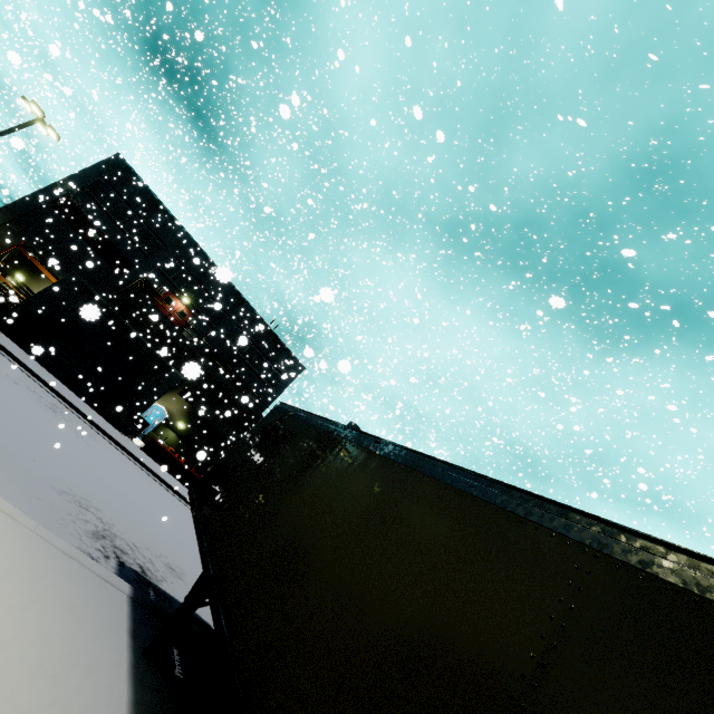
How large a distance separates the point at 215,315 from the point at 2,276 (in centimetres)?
1456

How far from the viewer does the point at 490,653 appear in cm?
224

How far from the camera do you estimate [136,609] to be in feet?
18.4

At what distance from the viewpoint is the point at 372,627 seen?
2857mm

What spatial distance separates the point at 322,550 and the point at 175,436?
105 ft

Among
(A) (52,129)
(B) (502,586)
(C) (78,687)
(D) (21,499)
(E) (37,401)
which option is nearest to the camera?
(B) (502,586)

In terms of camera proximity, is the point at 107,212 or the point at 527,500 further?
the point at 107,212

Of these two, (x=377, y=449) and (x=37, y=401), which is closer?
(x=377, y=449)

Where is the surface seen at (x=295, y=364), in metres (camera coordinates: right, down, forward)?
(-6.55, 0.77, 37.78)

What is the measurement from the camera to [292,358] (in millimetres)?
37688

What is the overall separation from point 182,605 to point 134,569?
12.0ft

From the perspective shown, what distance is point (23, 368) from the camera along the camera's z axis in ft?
55.5

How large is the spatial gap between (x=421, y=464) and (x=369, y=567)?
1.16 m

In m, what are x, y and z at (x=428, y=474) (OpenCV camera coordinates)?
(0.76, 1.25, 3.78)

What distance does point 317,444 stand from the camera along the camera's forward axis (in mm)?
5938

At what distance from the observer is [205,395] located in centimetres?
3288

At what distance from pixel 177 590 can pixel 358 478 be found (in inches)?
279

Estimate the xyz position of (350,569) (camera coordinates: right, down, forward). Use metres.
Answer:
(-0.06, 2.05, 3.45)

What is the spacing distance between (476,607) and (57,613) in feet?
15.7

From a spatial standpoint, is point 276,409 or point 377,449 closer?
point 377,449

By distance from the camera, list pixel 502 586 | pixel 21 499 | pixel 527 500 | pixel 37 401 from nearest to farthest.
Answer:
1. pixel 502 586
2. pixel 527 500
3. pixel 21 499
4. pixel 37 401

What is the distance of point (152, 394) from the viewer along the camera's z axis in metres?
23.5

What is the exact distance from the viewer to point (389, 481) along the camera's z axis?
4.10 m
